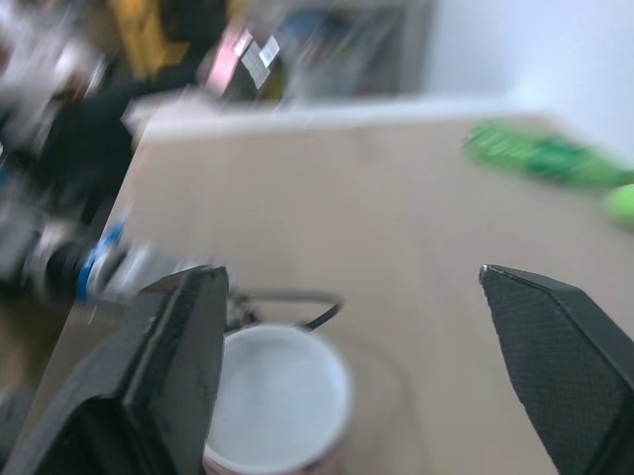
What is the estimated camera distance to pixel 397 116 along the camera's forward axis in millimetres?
756

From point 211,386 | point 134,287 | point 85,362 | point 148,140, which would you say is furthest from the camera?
point 148,140

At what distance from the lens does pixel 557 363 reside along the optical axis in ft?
0.235

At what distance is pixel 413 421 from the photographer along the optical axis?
0.925ft

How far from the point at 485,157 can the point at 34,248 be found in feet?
1.910

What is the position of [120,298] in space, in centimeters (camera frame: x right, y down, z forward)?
(-15.3, 4.6, 29.8)

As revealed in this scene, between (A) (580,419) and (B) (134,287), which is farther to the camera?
(B) (134,287)

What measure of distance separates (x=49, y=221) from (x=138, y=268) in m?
0.105

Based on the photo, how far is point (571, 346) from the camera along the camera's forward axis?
0.221 feet

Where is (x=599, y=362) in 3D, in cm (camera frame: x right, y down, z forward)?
(4.5, 2.0, 6.1)

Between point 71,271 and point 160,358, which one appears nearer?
point 160,358

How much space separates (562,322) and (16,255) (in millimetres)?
376

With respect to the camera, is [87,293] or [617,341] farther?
[87,293]

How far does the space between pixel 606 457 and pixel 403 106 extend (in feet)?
2.614

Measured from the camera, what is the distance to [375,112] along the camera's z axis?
771mm

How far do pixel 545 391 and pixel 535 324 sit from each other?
13mm

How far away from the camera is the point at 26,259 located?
0.313m

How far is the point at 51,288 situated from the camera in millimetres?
316

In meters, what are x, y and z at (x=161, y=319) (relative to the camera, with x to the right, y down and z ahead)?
(-0.027, 0.014, 0.066)

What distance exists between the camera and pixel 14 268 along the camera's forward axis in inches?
12.27

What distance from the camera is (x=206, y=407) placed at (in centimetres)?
7.9

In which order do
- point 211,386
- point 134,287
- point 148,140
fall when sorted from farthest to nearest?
point 148,140 > point 134,287 > point 211,386
